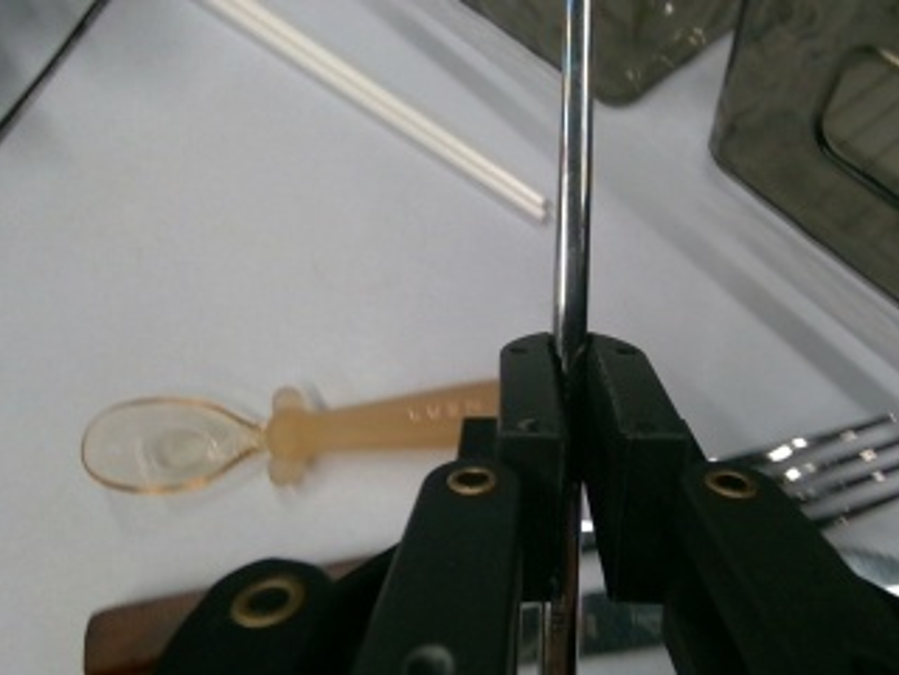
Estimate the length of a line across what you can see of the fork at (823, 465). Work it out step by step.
Physical size: about 2.2 cm
Edges: (813, 433), (842, 525)
Size in the image = sqrt((842 - 813)^2 + (525 - 433)^2) = 96 px
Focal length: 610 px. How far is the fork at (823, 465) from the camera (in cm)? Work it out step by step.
Depth = focal length * physical size / size in the image = 610 * 2.2 / 96 = 14.0 cm
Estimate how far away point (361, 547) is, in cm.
16.1
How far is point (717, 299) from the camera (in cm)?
17.7
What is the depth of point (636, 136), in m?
0.21
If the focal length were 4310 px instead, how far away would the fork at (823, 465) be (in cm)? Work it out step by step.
Depth = focal length * physical size / size in the image = 4310 * 2.2 / 96 = 98.8 cm
